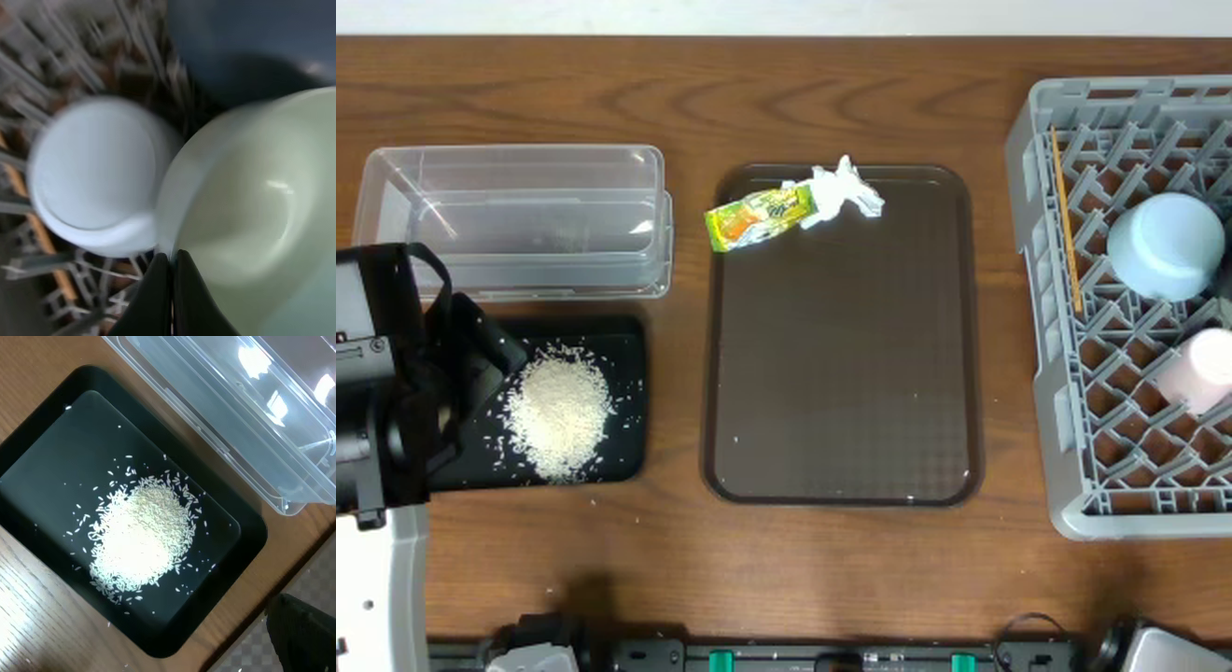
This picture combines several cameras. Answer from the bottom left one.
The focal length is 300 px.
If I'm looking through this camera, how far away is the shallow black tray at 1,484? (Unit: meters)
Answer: 0.312 meters
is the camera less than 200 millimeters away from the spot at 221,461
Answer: no
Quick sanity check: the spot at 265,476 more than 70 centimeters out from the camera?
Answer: no
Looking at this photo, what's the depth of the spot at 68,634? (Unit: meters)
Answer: 0.324 meters
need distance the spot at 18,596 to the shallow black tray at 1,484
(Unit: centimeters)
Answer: 12.5 centimeters
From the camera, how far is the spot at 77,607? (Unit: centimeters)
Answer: 32.7 centimeters
